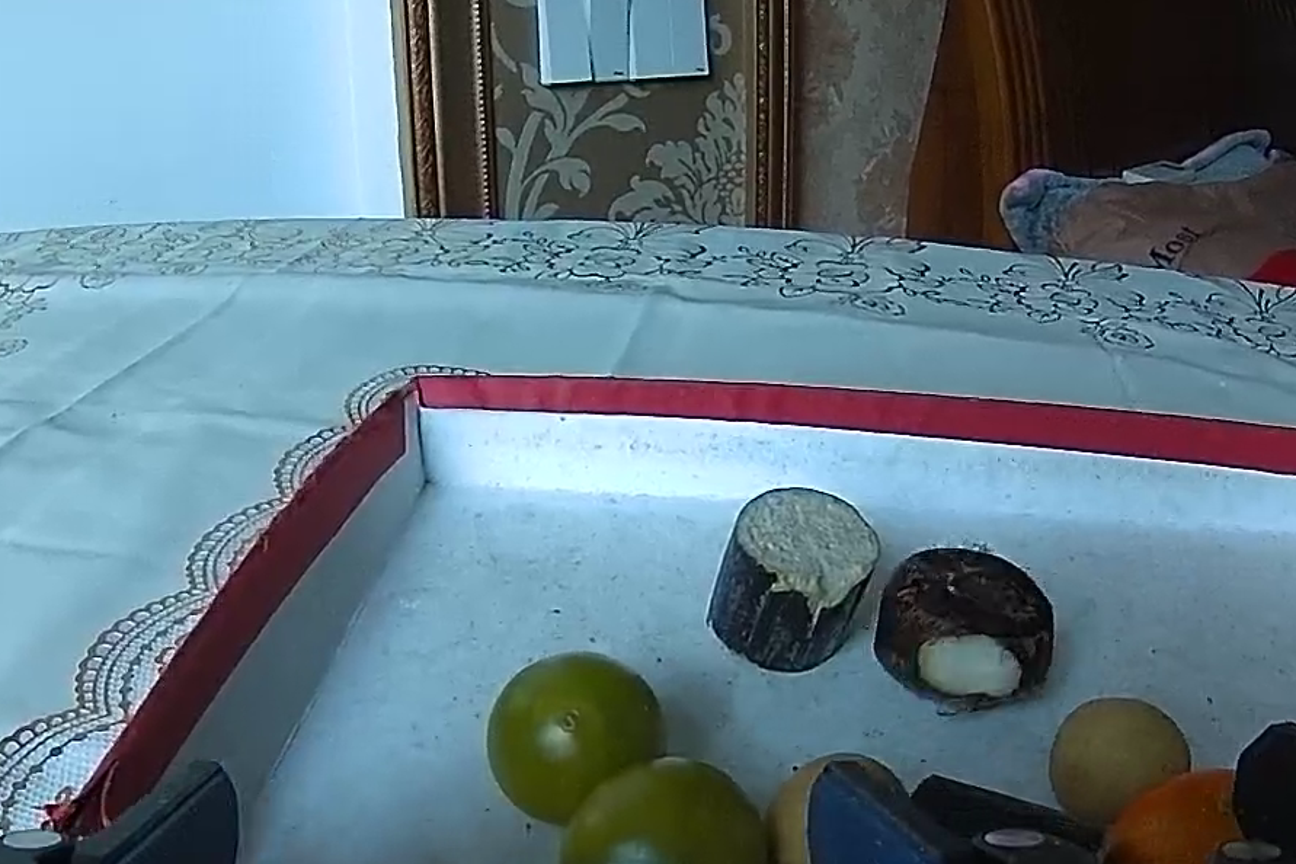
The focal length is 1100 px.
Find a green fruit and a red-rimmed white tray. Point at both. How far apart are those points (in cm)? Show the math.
Green fruit: pixel (662, 858), depth ≈ 16.9 cm
Red-rimmed white tray: pixel (1244, 576), depth ≈ 26.3 cm
Gap across the image ≈ 18.8 cm
Depth gap = 26.3 - 16.9 = 9.4 cm
Total distance = √(gap across the image² + depth gap²) = √(18.8² + 9.4²) = 21.0 cm
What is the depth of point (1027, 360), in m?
0.419
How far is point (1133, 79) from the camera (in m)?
1.170
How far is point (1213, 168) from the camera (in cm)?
122.0
